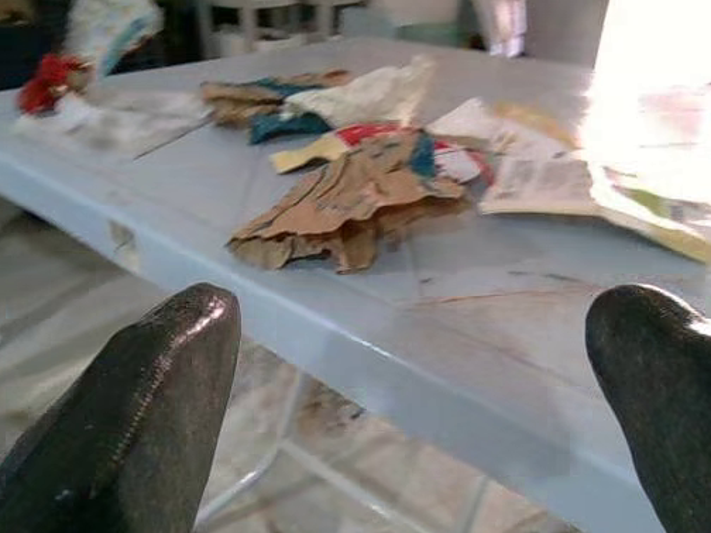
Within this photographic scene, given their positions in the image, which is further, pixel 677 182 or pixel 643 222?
pixel 677 182

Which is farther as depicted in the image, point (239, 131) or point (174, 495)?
point (239, 131)

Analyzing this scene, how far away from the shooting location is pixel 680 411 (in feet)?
0.247

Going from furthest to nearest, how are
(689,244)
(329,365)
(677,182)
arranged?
1. (677,182)
2. (689,244)
3. (329,365)

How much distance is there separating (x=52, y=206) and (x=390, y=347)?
0.298m

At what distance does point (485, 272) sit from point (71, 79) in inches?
19.14

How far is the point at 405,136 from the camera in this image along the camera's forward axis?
1.216ft

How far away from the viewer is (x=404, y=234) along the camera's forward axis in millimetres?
343

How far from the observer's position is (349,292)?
0.290 m

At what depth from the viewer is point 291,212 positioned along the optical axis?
1.039 feet

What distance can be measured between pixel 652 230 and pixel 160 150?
375 mm

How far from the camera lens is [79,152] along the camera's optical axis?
0.470 metres

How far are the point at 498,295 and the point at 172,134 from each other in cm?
35.1

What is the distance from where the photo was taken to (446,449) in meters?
0.237

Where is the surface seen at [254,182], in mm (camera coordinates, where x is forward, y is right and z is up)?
(421, -74, 62)

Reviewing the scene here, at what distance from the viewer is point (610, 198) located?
13.88 inches

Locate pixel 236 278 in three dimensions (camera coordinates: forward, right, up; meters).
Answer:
(0.302, -0.063, -0.006)

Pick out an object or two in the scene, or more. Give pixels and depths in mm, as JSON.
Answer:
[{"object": "brown paper", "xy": [340, 205], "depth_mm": 310}]
